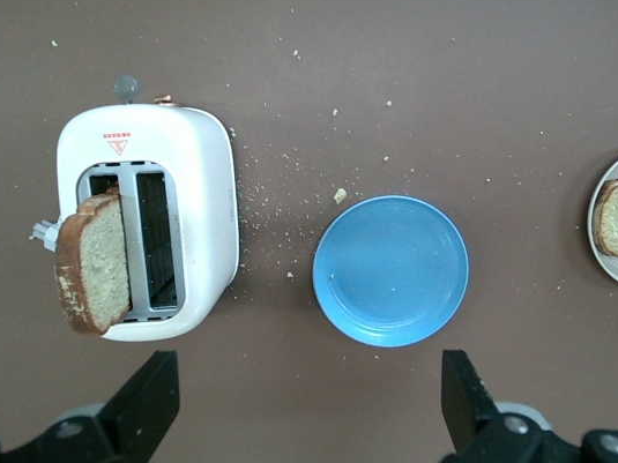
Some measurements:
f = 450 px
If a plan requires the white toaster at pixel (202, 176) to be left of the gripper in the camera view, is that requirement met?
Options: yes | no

yes

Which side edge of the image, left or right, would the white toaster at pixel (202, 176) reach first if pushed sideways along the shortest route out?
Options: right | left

left

